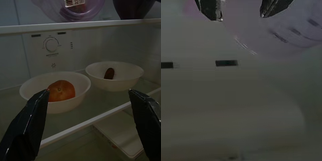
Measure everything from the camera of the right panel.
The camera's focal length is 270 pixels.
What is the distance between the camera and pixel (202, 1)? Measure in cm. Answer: 8.7 centimetres
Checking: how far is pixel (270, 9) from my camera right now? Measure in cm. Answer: 9.8 centimetres
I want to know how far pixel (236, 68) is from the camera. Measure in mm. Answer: 389 millimetres
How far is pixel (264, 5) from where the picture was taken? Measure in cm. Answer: 10.0 centimetres
